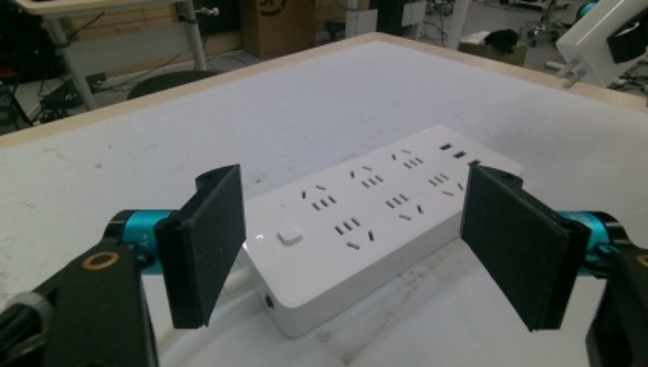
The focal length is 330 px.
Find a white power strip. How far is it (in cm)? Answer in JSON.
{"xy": [352, 224], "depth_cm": 20.5}
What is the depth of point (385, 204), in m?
0.220
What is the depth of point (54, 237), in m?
0.231
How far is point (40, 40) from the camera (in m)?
2.003
